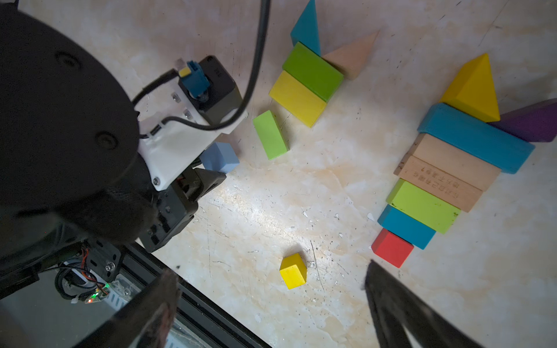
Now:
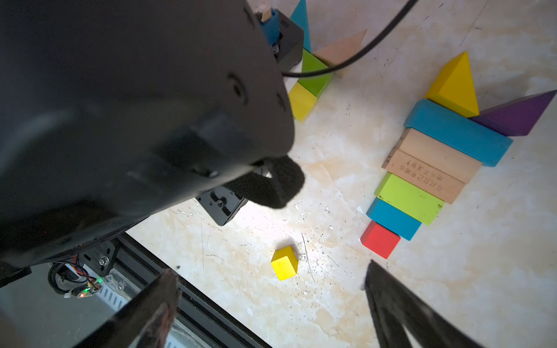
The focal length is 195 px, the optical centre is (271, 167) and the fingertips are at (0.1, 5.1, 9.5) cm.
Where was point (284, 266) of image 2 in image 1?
[293, 274]
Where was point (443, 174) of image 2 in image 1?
[459, 181]
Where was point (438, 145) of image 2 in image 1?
[454, 151]
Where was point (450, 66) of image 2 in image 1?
[469, 69]
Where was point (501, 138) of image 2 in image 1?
[522, 144]
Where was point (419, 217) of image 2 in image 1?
[434, 226]
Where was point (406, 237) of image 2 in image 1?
[419, 246]
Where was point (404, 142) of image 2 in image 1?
[418, 148]
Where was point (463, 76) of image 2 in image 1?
[483, 79]
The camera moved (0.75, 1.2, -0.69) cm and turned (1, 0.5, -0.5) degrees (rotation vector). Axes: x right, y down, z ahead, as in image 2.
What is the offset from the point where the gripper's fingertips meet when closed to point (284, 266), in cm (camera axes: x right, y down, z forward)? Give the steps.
Match in image 1: (293, 274)
Lens distortion: small, but non-square pixels can throw off triangulation
Estimated depth ≈ 24.6 cm
Right of the camera ≈ 1.6 cm
Down from the camera ≈ 11.7 cm
Offset = (right, down, depth) - fingertips = (1.6, 11.7, 24.6) - (0.1, 5.1, 9.5) = (1.5, 6.6, 15.1) cm
Would closing now pinch that exact spot? no
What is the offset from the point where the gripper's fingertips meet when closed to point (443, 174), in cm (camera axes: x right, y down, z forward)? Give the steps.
Match in image 1: (459, 181)
Lens distortion: small
With the camera's turn undone = (459, 181) rotated by (-1, -0.5, 0.5) degrees = (456, 186)
Shift in x = 456 - 443 = 13 px
Pixels from centre = 456 - 271 = 185 px
Depth = (focal length · move right - pixels from centre · move ahead) / shift = (195 · 0.75 - 185 · (-0.69)) / 13 = (146.25 - (-127.65)) / 13 = 273.9 / 13 = 21.1 cm
Right of the camera = (x - centre x) · depth / focal length = (443 - 271) · 21.1 / 195 = 18.6 cm
Down from the camera = (y - centre y) · depth / focal length = (174 - 167) · 21.1 / 195 = 0.8 cm
Offset = (right, down, depth) - fingertips = (18.6, 0.8, 21.1) - (0.1, 5.1, 9.5) = (18.5, -4.3, 11.6) cm
Would closing now pinch that exact spot? no
